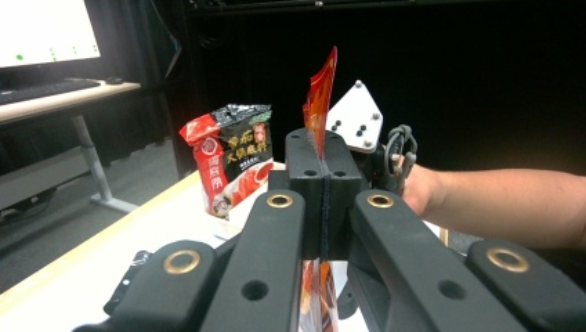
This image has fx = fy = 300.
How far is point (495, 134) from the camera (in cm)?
92.0
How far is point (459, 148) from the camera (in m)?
0.988
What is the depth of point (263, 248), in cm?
6.0
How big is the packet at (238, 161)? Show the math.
Real size ~ 15.2 cm
Edges: (221, 108), (249, 193)
Size in the image = sqrt((249 - 221)**2 + (193 - 108)**2) = 89 px
